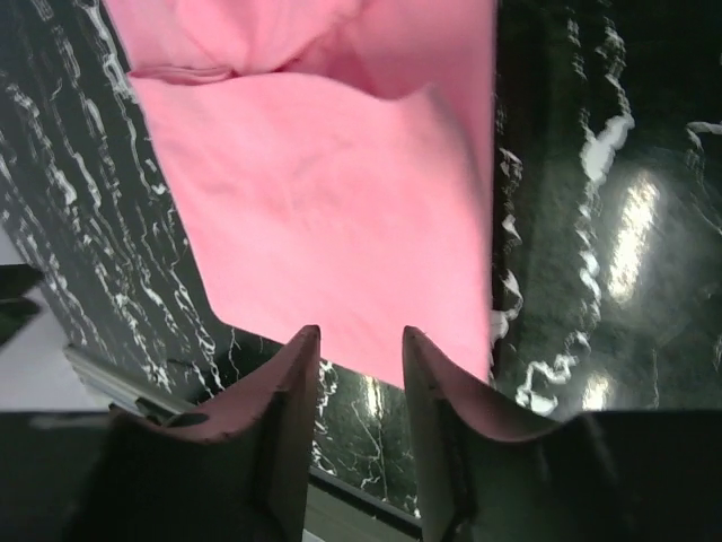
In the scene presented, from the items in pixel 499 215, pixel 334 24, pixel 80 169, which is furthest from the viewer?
pixel 80 169

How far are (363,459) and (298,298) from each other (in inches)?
7.69

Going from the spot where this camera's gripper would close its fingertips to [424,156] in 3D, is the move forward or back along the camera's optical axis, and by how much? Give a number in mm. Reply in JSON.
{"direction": "forward", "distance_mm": 61}

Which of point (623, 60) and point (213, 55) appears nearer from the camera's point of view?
point (623, 60)

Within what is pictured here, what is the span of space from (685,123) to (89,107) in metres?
0.401

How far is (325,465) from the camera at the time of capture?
0.464 metres

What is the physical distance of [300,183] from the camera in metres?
0.252

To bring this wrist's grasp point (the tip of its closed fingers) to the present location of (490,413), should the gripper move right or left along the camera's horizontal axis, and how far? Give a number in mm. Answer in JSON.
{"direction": "right", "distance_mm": 23}

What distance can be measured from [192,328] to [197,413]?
41.1cm

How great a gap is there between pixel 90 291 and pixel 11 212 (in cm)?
14.3

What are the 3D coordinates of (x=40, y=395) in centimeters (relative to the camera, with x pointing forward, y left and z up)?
(74.6, 55.6, -20.5)

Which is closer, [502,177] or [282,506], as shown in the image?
[282,506]

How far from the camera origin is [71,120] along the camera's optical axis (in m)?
0.377

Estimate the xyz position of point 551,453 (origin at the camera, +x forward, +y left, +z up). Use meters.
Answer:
(0.035, -0.015, -0.014)

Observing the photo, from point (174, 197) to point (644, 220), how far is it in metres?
0.299

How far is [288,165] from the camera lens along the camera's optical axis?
9.89 inches

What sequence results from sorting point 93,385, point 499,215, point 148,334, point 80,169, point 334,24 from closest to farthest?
1. point 334,24
2. point 499,215
3. point 80,169
4. point 148,334
5. point 93,385

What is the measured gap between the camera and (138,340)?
556 mm

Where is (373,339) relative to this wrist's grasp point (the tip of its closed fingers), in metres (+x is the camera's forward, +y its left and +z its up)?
(0.133, -0.007, -0.021)

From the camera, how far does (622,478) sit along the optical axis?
0.102 ft

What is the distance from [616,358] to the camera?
227 millimetres

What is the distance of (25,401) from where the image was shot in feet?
2.390

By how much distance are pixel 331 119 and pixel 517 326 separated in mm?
152

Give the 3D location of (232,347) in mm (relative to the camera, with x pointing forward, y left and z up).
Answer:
(434, 130, -70)

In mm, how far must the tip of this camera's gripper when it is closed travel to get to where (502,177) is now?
112

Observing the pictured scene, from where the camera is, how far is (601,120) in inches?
6.98

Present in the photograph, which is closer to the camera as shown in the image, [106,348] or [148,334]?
[148,334]
